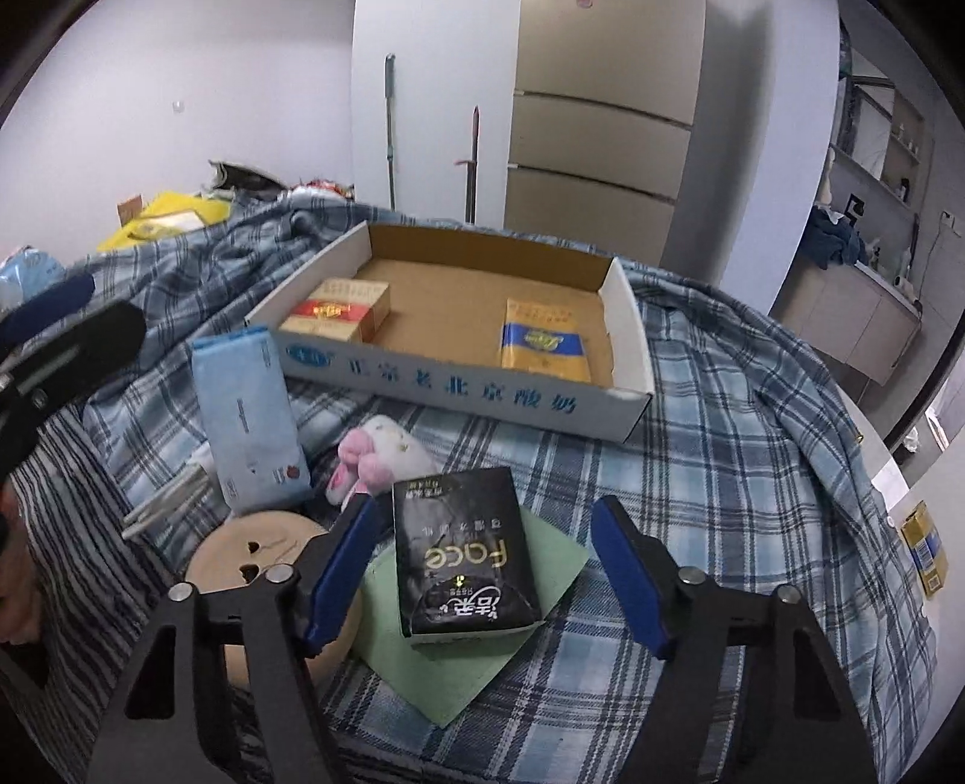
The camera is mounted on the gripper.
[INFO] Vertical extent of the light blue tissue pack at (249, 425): 69 millimeters
